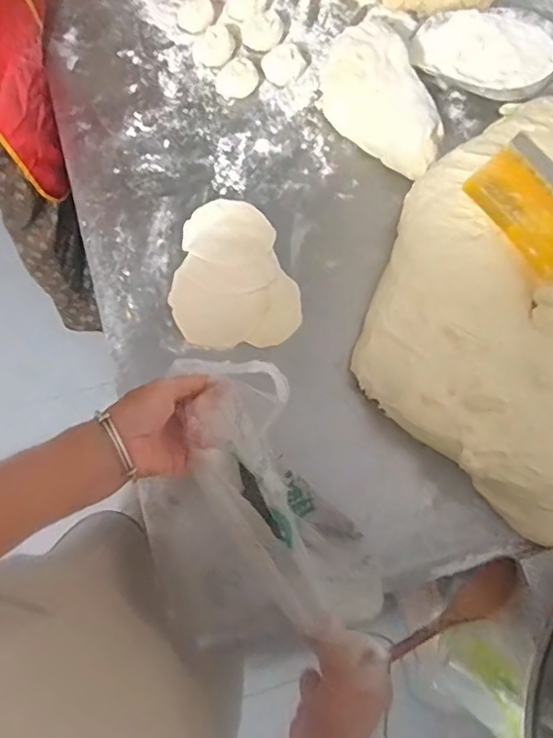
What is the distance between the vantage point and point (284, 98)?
816 mm

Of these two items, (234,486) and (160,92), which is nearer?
(234,486)

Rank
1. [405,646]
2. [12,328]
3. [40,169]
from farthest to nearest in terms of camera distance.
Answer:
[12,328] → [40,169] → [405,646]

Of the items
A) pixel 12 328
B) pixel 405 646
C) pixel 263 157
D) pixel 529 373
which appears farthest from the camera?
pixel 12 328

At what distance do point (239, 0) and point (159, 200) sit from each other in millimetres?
353

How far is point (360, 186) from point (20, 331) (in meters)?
1.507

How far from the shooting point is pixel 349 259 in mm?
767

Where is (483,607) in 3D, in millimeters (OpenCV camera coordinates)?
(175, 202, 483)

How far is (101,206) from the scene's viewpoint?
76.2 cm

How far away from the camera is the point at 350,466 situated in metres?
0.695

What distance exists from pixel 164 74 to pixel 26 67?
0.196 m

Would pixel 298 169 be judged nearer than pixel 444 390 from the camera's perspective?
No

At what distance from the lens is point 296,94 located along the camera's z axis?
2.696ft

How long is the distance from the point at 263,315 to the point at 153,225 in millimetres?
200

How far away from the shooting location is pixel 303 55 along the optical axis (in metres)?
0.839

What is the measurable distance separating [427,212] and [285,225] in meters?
0.190

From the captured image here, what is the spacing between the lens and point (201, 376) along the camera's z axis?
50.8cm

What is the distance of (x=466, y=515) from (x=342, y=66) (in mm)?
623

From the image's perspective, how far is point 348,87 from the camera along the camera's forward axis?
2.581ft

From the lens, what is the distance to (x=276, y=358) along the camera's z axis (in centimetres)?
72.2

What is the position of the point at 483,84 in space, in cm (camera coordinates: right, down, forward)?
(29.1, -40.1, 80.0)

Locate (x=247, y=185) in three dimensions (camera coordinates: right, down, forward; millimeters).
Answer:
(-41, -257, 780)

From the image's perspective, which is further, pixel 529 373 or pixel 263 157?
pixel 263 157
